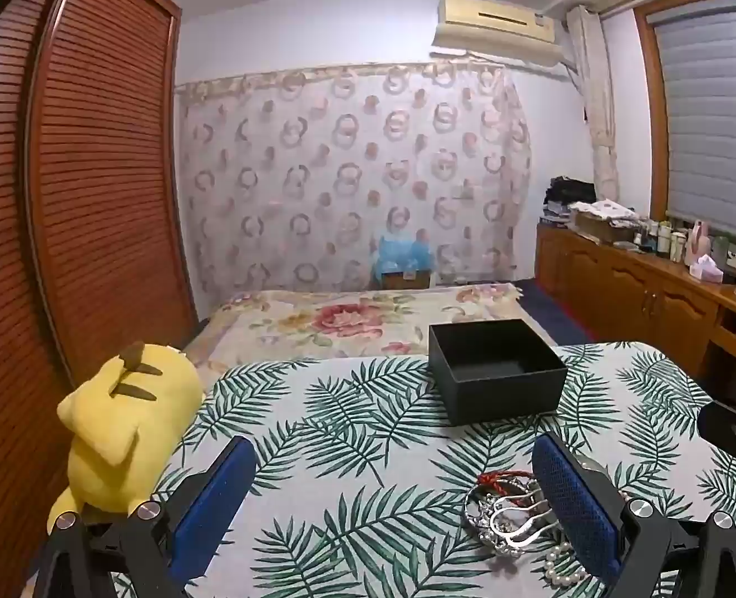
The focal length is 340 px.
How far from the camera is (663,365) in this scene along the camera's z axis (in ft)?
1.210

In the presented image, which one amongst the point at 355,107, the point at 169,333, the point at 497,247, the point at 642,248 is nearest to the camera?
the point at 169,333

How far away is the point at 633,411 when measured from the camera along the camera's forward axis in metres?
0.296

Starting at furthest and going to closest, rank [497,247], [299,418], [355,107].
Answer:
[497,247]
[355,107]
[299,418]

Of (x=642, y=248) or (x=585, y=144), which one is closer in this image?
(x=642, y=248)

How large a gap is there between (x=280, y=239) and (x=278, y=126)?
74.7 cm

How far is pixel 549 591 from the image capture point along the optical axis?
142 mm

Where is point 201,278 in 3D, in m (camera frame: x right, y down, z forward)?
(-1.174, -0.167, 2.211)

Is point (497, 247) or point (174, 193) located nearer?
point (174, 193)

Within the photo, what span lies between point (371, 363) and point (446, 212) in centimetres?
191.2

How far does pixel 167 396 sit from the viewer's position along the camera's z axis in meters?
0.575

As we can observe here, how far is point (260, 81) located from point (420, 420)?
2272mm

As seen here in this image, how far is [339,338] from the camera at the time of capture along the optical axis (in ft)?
3.806

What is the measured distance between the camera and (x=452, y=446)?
296 millimetres

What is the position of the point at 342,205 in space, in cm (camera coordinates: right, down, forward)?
(-16.3, -59.7, 212.8)

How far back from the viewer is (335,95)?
1889mm

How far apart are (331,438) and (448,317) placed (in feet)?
3.374

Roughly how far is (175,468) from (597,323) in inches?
76.78

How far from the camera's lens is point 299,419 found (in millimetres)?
351

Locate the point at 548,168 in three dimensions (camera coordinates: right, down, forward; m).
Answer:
(1.242, -0.961, 2.056)

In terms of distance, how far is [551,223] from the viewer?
2090mm

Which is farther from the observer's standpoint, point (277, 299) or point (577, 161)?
point (577, 161)

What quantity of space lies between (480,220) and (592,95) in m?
1.237
